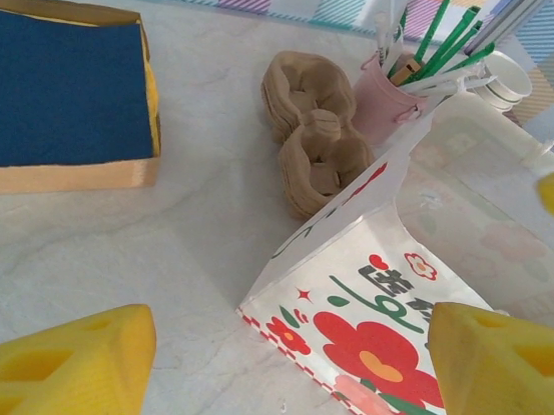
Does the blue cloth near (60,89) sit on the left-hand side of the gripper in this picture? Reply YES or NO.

YES.

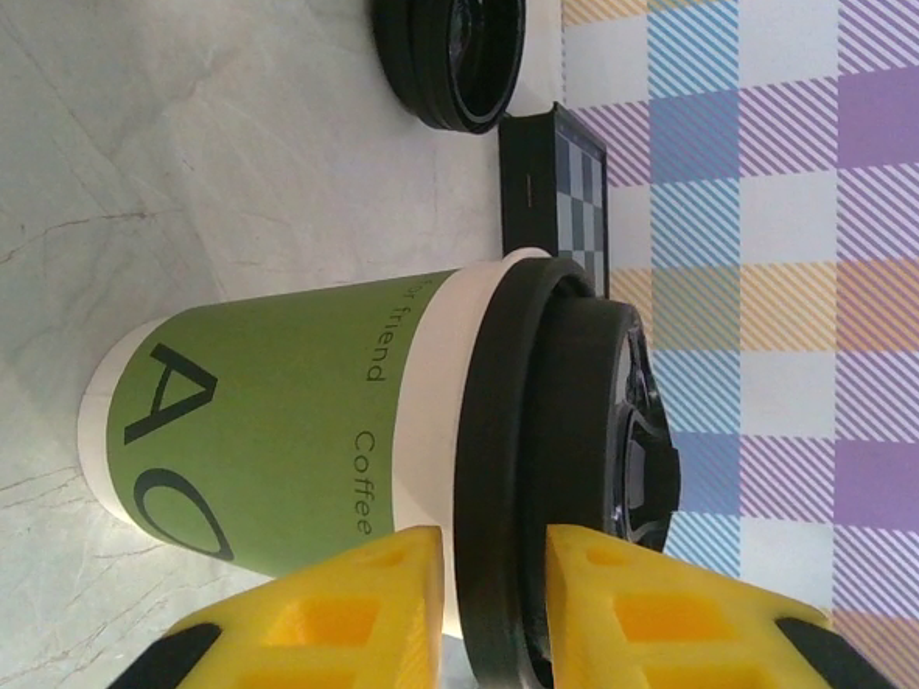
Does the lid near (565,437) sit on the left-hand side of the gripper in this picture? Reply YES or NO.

NO.

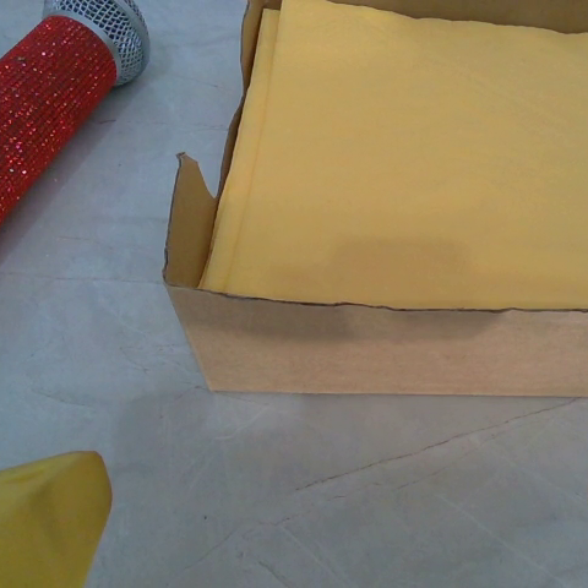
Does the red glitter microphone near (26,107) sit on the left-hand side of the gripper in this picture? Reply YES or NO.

YES.

